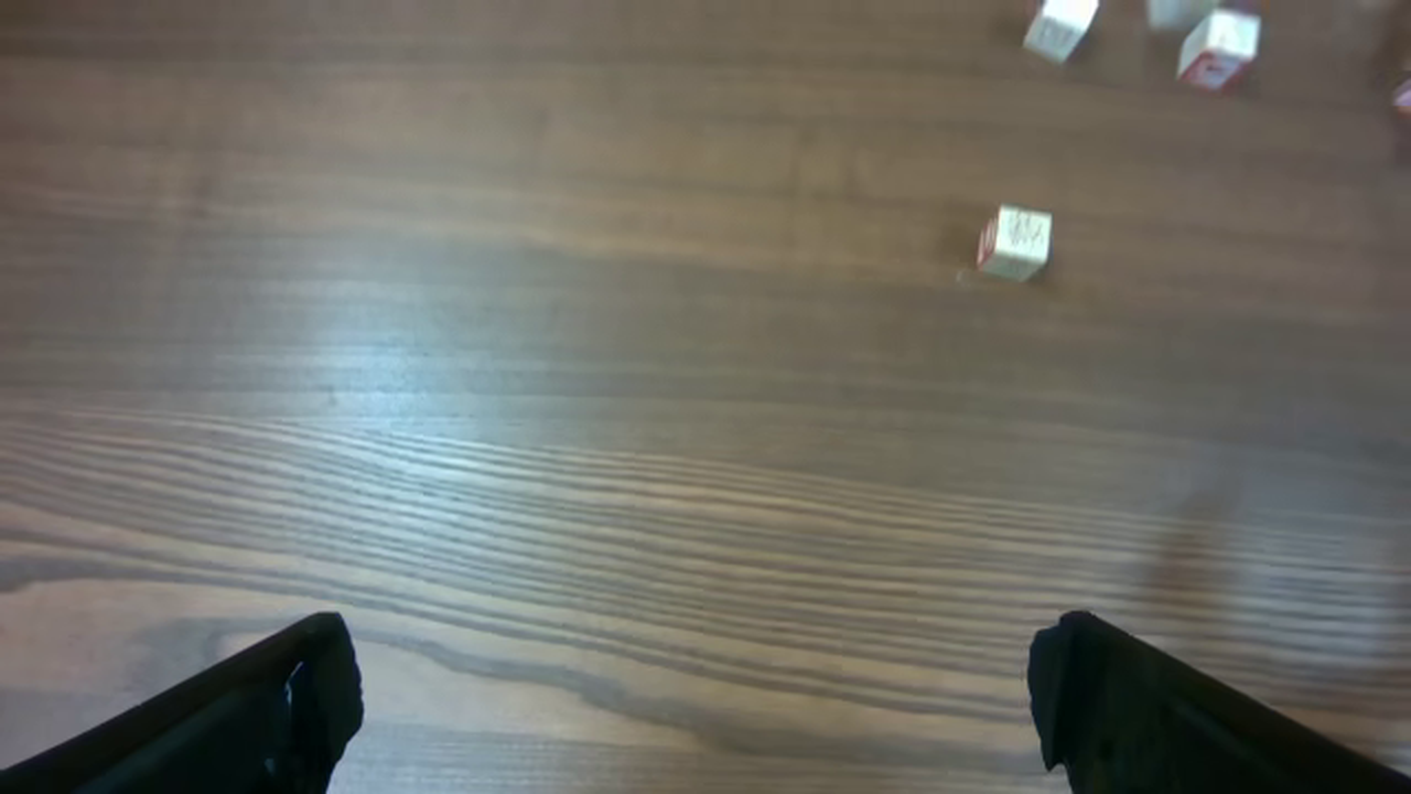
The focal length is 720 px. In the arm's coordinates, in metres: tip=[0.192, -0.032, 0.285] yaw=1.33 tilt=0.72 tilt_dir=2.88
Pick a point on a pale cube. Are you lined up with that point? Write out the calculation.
Pale cube: at (1017, 234)
Going straight down, the gripper lands at: (693, 607)
Gap right in the image: about 0.183 m
Gap up in the image: about 0.204 m
Image right, in the arm's axes = (cos(yaw), sin(yaw)) = (cos(1.33), sin(1.33)) = (0.238, 0.971)
Image up, in the arm's axes = (-sin(yaw), cos(yaw)) = (-0.971, 0.238)
Move = gap right * image right + gap up * image up = 0.183 * (0.238, 0.971) + 0.204 * (-0.971, 0.238) = (-0.155, 0.226) m
Target = tip + move = (0.192, -0.032) + (-0.155, 0.226) = (0.037, 0.194) m
Distance to move = sqrt((-0.155)^2 + 0.226^2) = 0.274 m
Lined up (within 0.02 m)? 0.274 >= 0.02, so no
